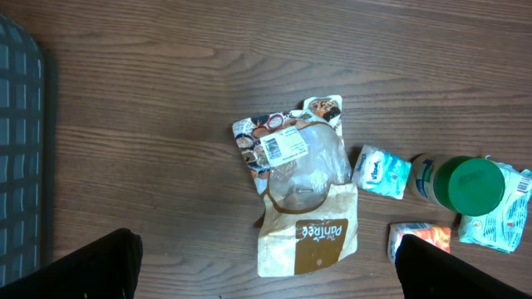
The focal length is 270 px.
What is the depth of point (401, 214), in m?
0.38
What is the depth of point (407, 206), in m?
0.38
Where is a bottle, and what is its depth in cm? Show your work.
Pixel: (459, 182)
Opposite edges: (451, 210), (462, 156)
Size in the image = √((462 − 451)² + (210 − 156)²) = 55 px
Physical size ≈ 6.1 cm
Depth = focal length × physical size ÷ size in the image = 270 × 6.1 ÷ 55 = 29.9 cm
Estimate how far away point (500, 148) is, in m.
0.38
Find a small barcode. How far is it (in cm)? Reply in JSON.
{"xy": [274, 152], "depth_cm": 31.5}
